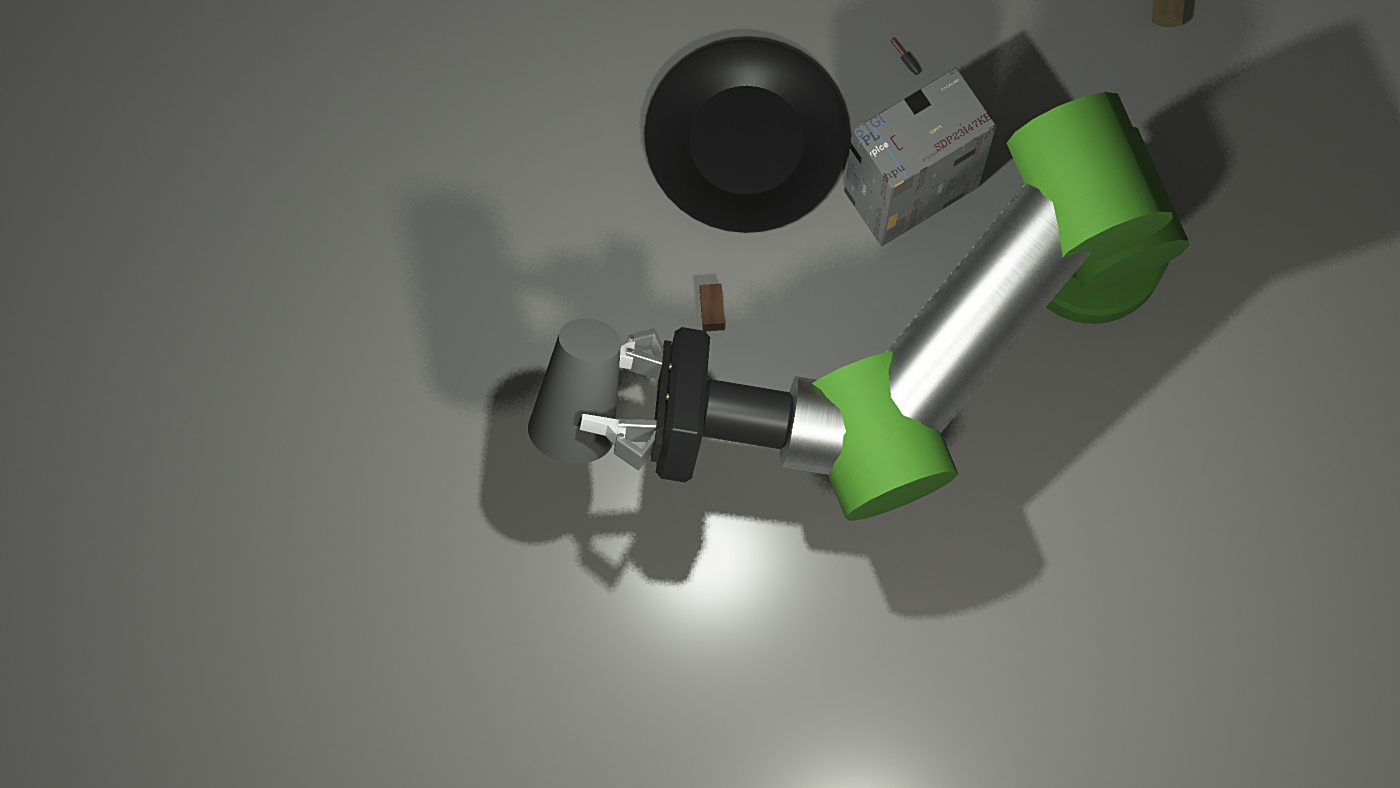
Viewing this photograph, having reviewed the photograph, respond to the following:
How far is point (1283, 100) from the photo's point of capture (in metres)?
2.430

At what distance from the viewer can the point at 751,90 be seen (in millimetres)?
2433

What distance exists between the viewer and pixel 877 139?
225.2cm

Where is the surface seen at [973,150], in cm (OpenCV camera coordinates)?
(22.2, -19.8, 228.6)

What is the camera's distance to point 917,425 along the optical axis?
84.59 inches

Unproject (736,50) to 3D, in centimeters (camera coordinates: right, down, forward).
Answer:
(3.2, -29.6, 243.0)

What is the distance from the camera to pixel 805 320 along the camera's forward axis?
2.388 meters

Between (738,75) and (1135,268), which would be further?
(738,75)

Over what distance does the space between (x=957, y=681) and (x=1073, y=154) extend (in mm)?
467

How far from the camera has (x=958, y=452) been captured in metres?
2.361

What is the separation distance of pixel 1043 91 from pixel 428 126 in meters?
0.532

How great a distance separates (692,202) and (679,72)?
0.384 feet

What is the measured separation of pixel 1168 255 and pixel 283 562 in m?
0.771

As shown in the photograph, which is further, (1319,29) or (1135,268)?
(1319,29)

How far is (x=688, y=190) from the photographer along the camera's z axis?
2.404 metres

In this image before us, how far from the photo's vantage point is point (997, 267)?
2.135 m

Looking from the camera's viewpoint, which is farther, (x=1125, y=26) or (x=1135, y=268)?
(x=1125, y=26)
